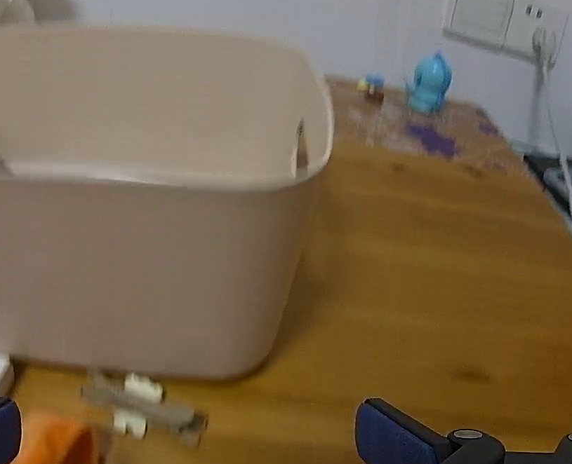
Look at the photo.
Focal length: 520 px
closest between point 135,424 and the beige plastic bin seen at 30,266: beige plastic bin seen at 30,266
viewer distance to point 482,364 (centimetres): 28.2
point 298,127 depth value (centimetres): 30.2
